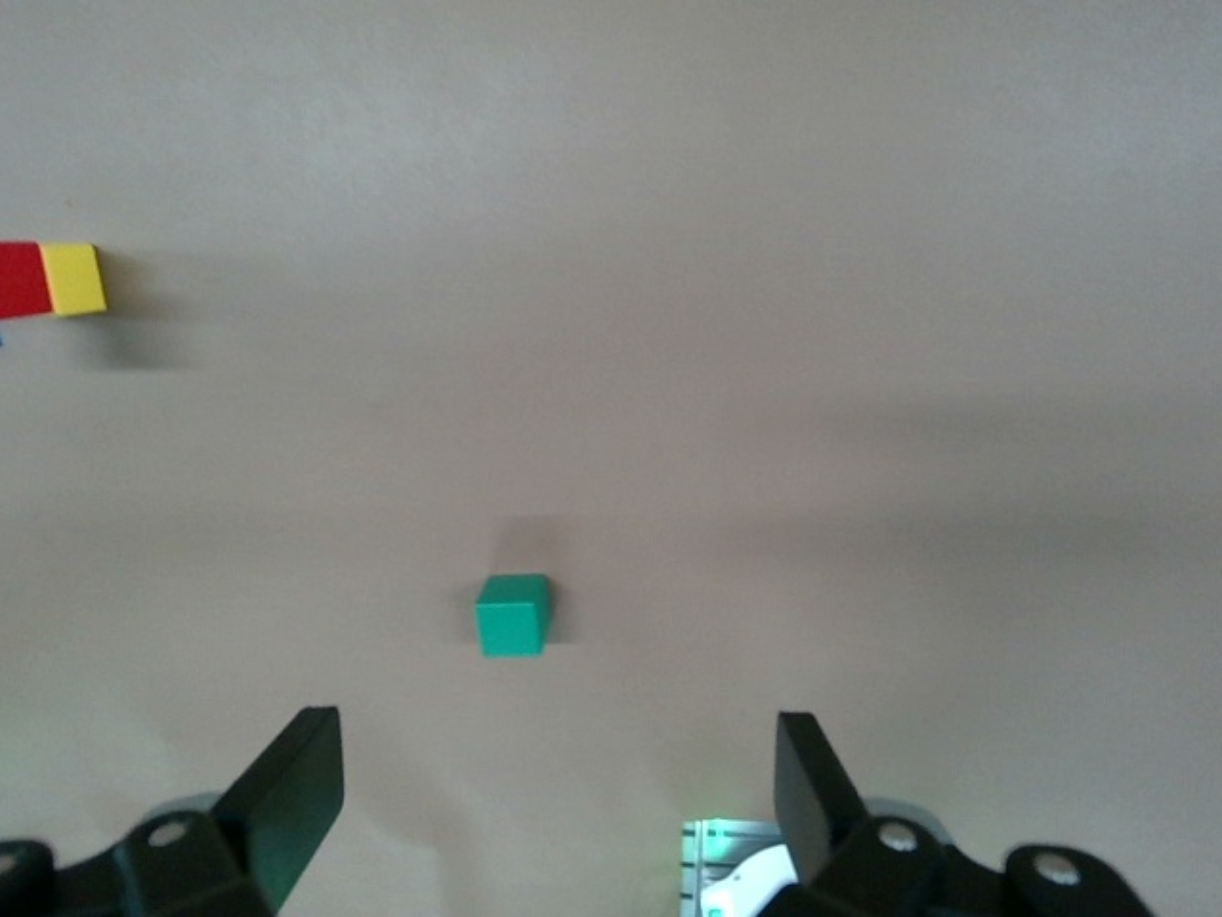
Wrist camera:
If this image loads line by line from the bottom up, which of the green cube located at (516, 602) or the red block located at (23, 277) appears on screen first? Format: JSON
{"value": "the green cube"}
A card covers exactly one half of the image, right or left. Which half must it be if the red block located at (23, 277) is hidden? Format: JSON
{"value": "left"}
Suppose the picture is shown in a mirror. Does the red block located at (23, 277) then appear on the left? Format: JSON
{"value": "no"}
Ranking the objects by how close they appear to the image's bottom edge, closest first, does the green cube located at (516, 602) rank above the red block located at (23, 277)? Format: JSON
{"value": "yes"}
